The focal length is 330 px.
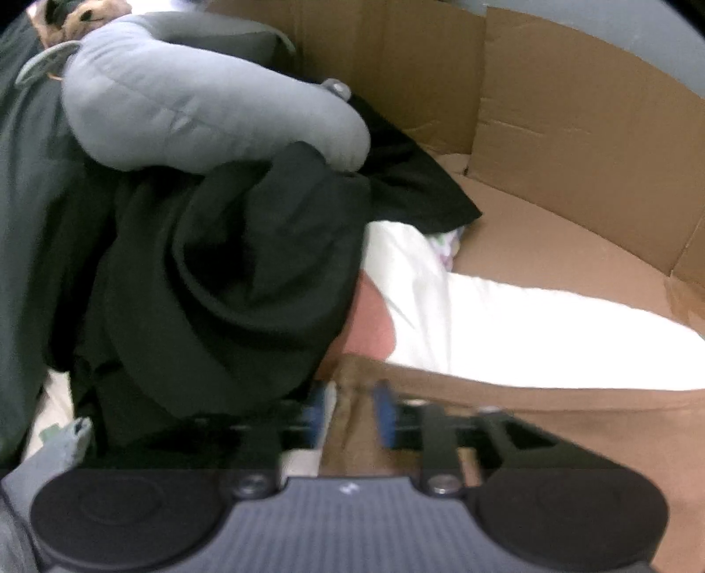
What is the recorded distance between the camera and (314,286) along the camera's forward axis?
0.16 meters

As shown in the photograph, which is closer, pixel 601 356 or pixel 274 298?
pixel 274 298

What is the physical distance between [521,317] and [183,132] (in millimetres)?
262

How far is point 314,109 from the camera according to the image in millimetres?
195

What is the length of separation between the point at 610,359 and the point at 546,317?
0.07 m

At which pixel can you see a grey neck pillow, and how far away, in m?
[185,110], 0.147 m

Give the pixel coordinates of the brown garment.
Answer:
[551, 423]

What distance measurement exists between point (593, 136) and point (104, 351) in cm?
47.3

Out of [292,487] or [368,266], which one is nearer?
[292,487]

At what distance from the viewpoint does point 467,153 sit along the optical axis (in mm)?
366

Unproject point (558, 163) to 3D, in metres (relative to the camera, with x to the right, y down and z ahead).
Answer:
(0.244, -0.170, 0.300)

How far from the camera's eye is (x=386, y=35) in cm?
27.0

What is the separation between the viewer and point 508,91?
0.27 m

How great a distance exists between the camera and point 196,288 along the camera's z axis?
0.14 metres

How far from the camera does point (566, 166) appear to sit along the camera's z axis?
0.968ft

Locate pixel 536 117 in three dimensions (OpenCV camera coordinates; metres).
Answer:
(0.208, -0.214, 0.276)

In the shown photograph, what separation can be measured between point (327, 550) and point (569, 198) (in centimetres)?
42.6

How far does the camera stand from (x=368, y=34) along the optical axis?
27.4 cm
